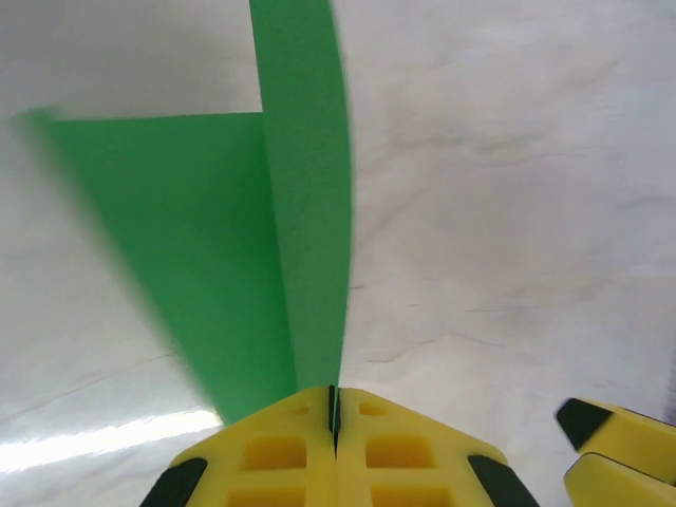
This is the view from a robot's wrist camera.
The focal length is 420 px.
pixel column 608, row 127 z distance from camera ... 34.3 centimeters.
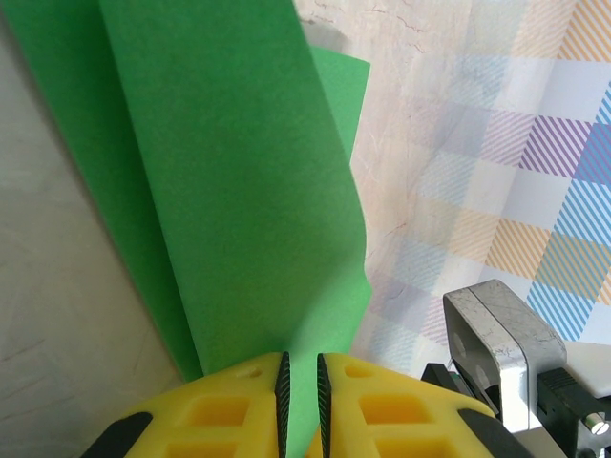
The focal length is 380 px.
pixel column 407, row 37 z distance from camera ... 12.6 centimeters.
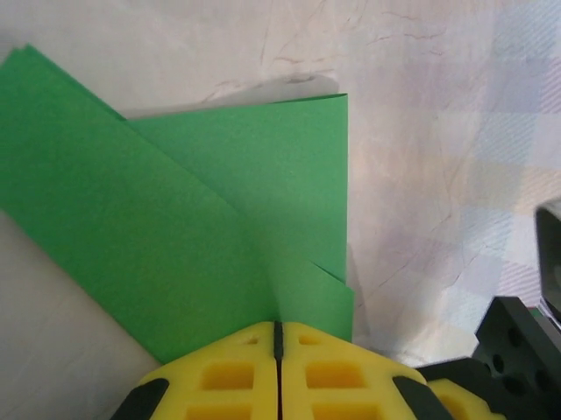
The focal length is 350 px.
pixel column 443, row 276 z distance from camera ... 18.6 centimeters.
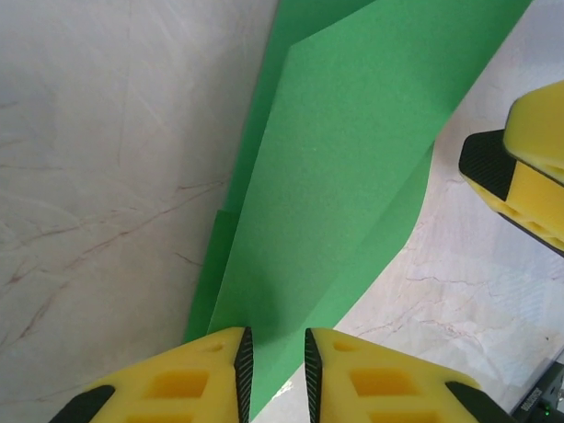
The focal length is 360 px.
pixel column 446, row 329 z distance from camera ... 21.4 centimeters.
